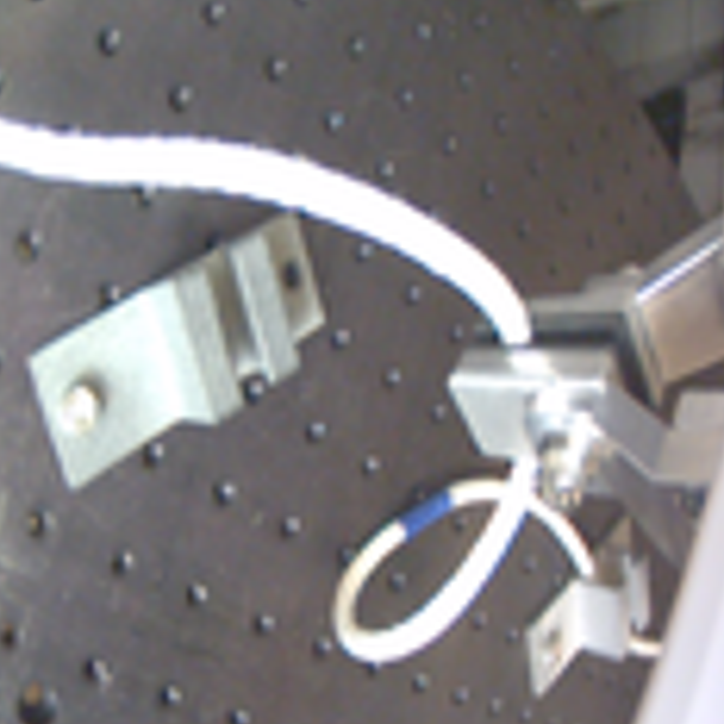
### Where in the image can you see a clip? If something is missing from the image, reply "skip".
171,333

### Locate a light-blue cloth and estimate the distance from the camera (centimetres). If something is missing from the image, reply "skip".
skip

